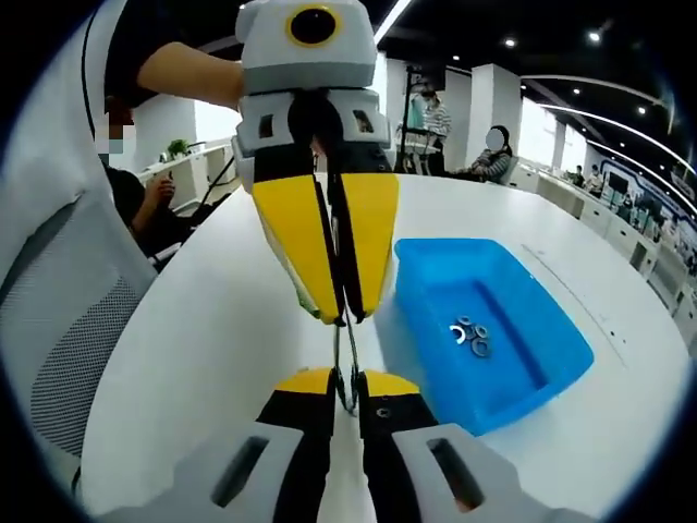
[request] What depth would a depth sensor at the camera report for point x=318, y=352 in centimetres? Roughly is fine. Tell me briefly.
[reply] Roughly 16 centimeters.
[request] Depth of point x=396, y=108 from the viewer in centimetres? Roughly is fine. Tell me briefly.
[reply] Somewhere near 353 centimeters.
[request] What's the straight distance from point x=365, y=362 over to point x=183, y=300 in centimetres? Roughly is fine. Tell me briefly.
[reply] Around 20 centimeters, point to point.
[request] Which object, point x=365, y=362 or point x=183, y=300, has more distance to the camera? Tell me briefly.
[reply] point x=183, y=300
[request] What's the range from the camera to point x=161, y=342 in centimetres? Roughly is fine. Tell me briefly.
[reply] Estimated at 15 centimeters.
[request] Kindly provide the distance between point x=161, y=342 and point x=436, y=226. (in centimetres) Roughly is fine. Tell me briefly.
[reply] Just about 40 centimeters.
